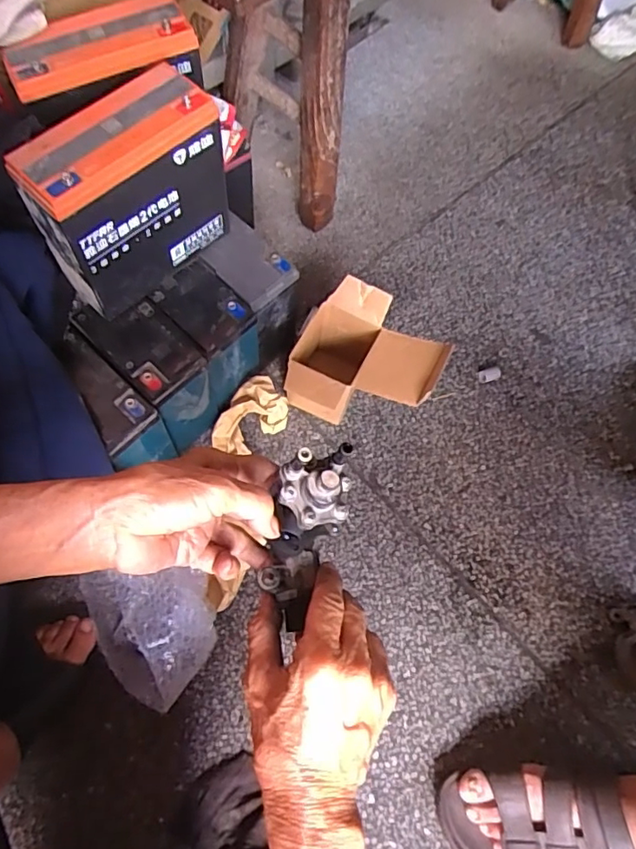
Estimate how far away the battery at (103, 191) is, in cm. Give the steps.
Opposite edges: (32, 220), (218, 110)
Physical size ~ 21.6 cm
Apparent size = sqrt((218 - 32)**2 + (220 - 110)**2) = 216 px
Focal length ~ 550 px
Distance from the camera = focal length * physical size / apparent size = 550 * 21.6 / 216 = 55.0 cm
